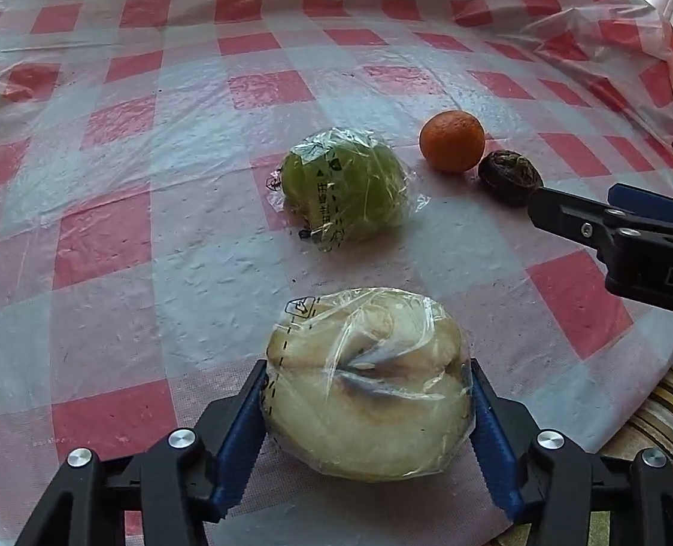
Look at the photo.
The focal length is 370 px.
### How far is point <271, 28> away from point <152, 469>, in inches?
Roughly 16.1 in.

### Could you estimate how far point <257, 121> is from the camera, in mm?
Depth: 218 mm.

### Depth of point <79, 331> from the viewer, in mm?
That's 129 mm.

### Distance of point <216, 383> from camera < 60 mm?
No

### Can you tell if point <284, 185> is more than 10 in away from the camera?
No

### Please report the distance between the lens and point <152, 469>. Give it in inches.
Somewhere near 2.5 in.

